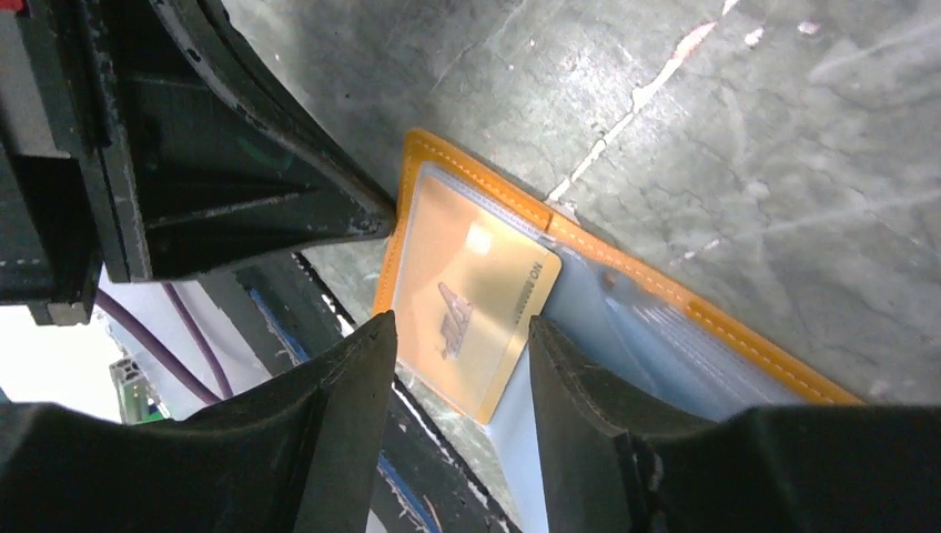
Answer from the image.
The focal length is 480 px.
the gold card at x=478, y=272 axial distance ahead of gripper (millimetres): 21
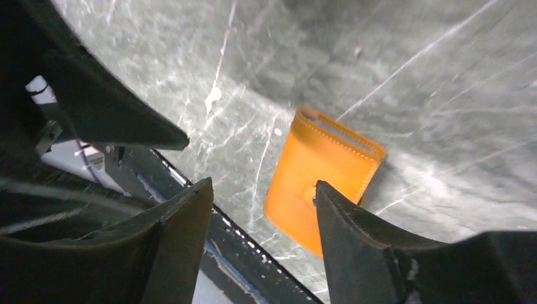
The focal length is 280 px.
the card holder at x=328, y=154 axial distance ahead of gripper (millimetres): 41
